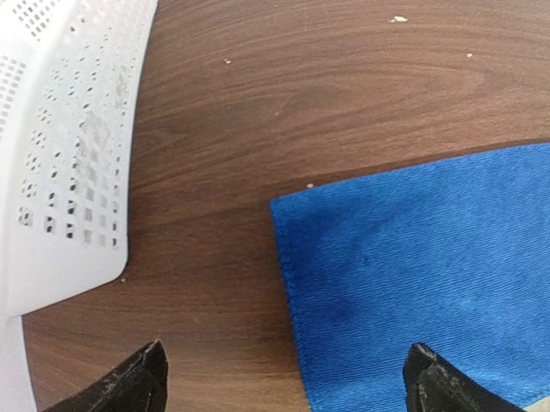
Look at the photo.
the surface at (69, 63) distance from lens:
9.6 centimeters
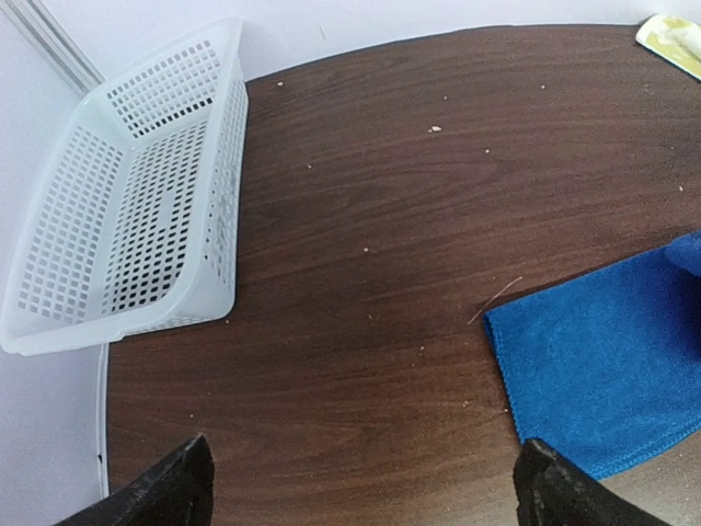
the surface at (204, 109) distance from lens:
40.8 centimeters
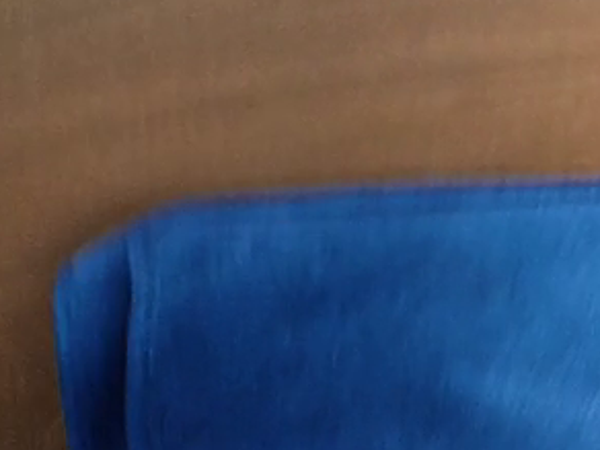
the surface at (428, 278) distance from lens:
15.8 centimeters
